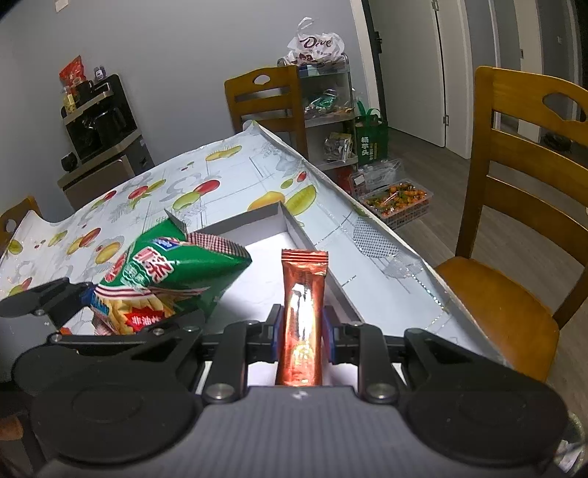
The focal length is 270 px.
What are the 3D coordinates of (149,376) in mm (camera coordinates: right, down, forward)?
(-36, 32, 54)

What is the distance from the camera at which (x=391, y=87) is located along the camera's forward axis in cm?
233.0

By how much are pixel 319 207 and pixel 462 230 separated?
523mm

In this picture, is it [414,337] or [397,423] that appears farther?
[414,337]

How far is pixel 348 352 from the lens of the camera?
9.3 cm

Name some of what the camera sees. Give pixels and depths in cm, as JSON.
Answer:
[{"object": "green tote bag", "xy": [371, 141], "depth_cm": 144.2}, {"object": "white plastic bag", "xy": [315, 44], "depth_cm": 102.4}]

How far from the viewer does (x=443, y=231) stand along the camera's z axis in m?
1.315

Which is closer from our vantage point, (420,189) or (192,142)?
(192,142)

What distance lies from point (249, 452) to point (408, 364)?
60 millimetres

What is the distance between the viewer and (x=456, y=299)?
14.9cm

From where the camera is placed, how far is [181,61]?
1.078 metres

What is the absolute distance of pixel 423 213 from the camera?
4.723 ft

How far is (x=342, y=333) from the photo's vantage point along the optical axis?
0.101 metres

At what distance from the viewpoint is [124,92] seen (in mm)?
1068

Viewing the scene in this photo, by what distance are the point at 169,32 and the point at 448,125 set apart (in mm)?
2202

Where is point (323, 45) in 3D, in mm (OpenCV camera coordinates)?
(117, -936, 1030)

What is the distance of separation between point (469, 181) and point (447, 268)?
0.227 metres

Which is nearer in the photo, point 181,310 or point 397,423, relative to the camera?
point 397,423
